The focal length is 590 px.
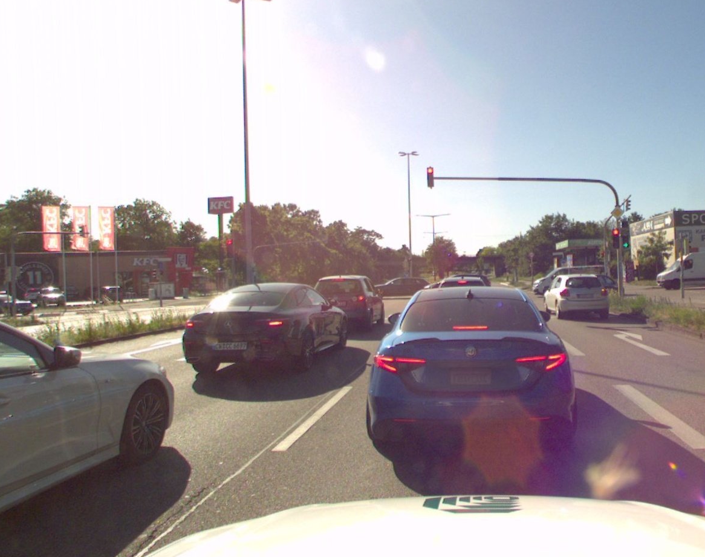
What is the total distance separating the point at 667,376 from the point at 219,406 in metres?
6.14

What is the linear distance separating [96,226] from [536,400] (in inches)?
2367

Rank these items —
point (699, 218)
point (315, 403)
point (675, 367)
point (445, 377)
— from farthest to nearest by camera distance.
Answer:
point (699, 218)
point (675, 367)
point (315, 403)
point (445, 377)

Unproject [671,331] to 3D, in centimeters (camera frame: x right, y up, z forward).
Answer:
(851, -138, 1426)

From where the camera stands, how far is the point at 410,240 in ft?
202

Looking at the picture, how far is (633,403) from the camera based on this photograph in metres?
6.33

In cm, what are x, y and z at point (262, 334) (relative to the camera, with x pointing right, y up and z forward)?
(-123, -82, 923)

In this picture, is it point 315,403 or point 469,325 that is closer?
point 469,325

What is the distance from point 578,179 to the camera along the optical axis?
23.3 m

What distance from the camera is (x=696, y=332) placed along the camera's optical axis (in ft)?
41.5

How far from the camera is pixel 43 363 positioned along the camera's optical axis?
4.57m

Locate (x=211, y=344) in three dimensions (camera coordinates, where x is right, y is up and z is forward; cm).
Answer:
(-189, -93, 899)

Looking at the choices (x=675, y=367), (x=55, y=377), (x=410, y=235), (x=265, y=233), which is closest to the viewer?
(x=55, y=377)

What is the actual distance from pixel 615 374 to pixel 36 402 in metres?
7.25

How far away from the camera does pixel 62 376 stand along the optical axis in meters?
4.46

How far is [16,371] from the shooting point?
412 centimetres

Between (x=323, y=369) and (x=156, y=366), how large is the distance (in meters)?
4.54

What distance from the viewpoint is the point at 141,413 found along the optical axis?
535 centimetres

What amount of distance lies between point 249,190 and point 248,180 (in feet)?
1.38

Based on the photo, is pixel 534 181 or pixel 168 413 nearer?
pixel 168 413

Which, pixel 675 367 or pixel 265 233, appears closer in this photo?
pixel 675 367

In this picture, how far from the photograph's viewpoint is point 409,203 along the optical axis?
61.6 m

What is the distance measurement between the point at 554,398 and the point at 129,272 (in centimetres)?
8018
